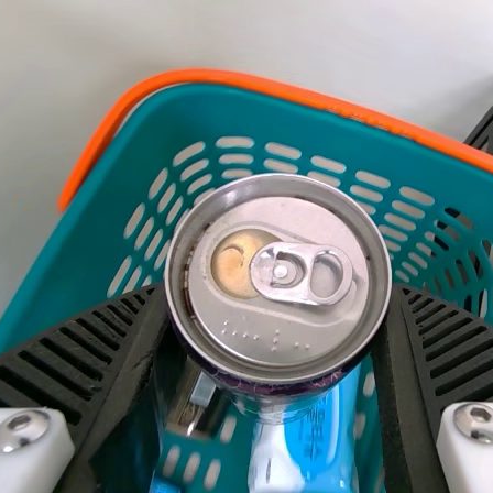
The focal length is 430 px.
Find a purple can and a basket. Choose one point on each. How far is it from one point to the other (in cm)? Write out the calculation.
Purple can: pixel (285, 328), depth ≈ 10.4 cm
Basket: pixel (484, 210), depth ≈ 28.6 cm
Gap across the image ≈ 13.3 cm
Depth gap = 28.6 - 10.4 = 18.2 cm
Total distance = sqrt(gap across the image^2 + depth gap^2) = sqrt(13.3^2 + 18.2^2) = 22.5 cm
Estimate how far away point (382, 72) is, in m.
0.410
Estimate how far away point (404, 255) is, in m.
0.370
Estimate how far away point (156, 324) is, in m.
0.103
